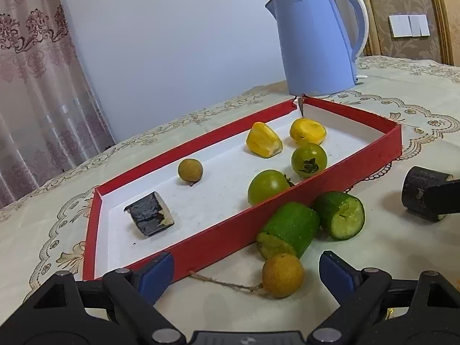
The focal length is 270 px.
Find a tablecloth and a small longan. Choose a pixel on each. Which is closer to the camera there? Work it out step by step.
Tablecloth: pixel (414, 239), depth ≈ 16.2 cm
Small longan: pixel (190, 171), depth ≈ 30.1 cm
Comparison: 16.2 < 30.1
Closer: tablecloth
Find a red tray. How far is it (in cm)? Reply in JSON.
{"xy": [213, 239], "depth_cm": 18.5}
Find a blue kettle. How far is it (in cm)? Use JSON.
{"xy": [314, 41], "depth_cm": 45.8}
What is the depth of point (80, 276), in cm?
22.3
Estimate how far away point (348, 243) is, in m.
0.180
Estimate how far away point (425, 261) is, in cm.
14.5
